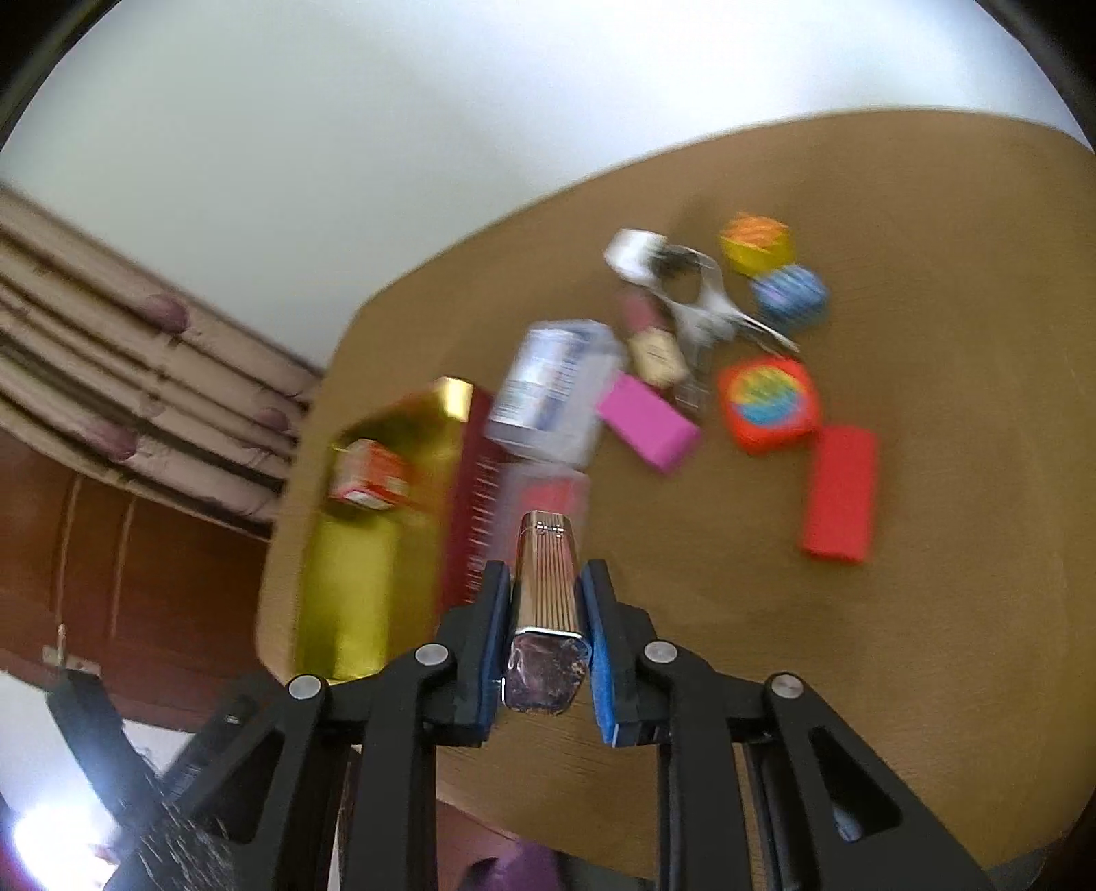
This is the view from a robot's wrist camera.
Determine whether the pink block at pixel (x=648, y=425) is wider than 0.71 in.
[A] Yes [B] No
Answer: A
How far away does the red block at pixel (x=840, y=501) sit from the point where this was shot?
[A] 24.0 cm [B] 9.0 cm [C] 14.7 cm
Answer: C
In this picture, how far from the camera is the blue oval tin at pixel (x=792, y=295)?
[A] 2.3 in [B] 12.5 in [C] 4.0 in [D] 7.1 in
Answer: D
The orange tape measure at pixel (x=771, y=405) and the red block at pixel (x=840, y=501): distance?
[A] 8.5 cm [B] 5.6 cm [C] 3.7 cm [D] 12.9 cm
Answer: B
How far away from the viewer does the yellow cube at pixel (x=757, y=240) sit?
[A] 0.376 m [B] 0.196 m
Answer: B
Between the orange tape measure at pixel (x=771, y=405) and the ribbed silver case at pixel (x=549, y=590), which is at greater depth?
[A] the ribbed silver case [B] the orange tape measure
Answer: B
